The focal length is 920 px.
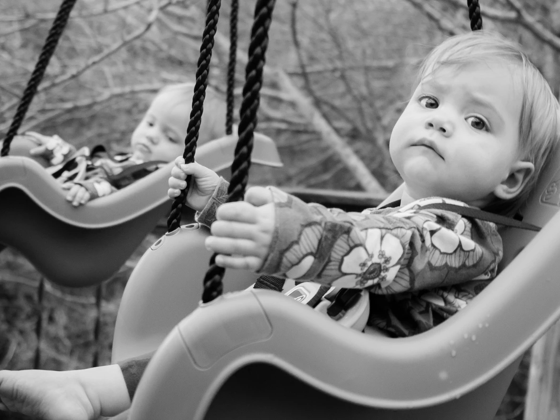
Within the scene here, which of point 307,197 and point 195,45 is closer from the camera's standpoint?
point 307,197

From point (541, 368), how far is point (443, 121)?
155 centimetres

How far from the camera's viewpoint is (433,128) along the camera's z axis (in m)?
1.29

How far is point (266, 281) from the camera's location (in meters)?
1.45

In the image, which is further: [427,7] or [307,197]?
[427,7]

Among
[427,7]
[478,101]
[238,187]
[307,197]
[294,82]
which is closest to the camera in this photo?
[238,187]

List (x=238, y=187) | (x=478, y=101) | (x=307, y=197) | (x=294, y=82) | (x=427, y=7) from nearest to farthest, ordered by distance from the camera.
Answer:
1. (x=238, y=187)
2. (x=478, y=101)
3. (x=307, y=197)
4. (x=427, y=7)
5. (x=294, y=82)

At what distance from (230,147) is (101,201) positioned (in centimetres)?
31

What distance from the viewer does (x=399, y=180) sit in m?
5.48

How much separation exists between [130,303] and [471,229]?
57 cm

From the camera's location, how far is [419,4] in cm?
486

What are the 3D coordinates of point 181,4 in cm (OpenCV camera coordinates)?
(-51, -106, 481)

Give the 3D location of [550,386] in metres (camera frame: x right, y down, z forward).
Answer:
(0.77, 0.50, 2.61)

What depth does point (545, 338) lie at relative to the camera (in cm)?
254

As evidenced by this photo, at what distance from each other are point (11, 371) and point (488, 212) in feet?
2.30

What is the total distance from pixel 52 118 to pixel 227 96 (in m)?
3.37

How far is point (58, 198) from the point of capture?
1.91 meters

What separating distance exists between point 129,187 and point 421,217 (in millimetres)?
903

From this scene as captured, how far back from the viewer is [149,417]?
93 centimetres

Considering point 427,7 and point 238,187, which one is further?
point 427,7

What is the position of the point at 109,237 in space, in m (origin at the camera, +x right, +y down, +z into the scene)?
(-0.37, 0.06, 2.00)

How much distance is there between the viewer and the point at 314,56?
5.88m

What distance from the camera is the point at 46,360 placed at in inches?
205
